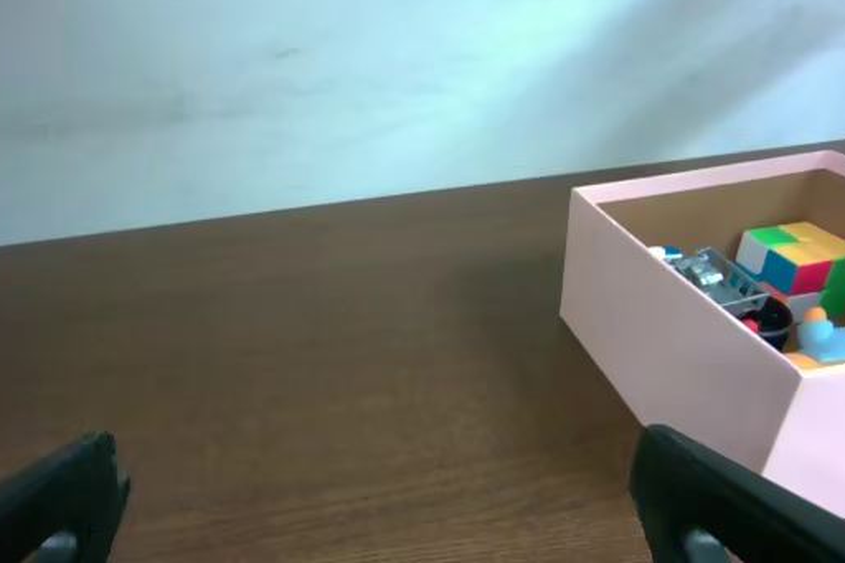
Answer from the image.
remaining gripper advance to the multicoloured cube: 0.25 m.
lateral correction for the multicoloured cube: Right 0.27 m.
